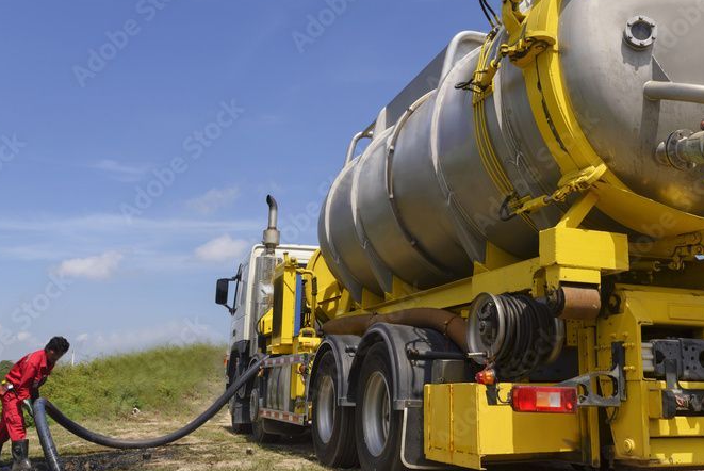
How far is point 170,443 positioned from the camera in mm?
11035

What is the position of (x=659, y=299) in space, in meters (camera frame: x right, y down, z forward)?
(2.19, 0.46, 5.51)

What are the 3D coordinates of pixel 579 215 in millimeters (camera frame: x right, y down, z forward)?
(1561, -134, 5328)

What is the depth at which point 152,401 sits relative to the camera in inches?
699

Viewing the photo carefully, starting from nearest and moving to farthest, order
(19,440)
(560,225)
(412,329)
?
(560,225) → (412,329) → (19,440)

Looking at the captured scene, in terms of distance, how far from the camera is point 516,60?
5.62 metres

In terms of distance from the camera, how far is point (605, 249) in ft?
17.3

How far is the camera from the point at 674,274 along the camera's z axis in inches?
251

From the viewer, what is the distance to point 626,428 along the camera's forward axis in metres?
5.31

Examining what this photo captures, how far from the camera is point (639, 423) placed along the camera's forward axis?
5.21 meters

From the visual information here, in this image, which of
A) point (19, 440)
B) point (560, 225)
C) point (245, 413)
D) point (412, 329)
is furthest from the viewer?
point (245, 413)

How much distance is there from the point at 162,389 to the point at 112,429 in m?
4.69

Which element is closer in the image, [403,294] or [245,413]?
[403,294]

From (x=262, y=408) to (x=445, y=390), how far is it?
592 cm

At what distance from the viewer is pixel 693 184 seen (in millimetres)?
5325

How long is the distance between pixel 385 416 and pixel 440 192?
2034 mm

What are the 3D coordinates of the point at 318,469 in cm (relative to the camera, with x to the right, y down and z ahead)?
(-32, 234, 810)

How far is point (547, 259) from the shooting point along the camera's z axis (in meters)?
5.24

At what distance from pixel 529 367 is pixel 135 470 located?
4.54m

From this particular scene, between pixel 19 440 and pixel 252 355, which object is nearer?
pixel 19 440

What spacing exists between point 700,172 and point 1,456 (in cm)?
811

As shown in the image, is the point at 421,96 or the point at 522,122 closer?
the point at 522,122

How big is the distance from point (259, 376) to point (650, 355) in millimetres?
7974
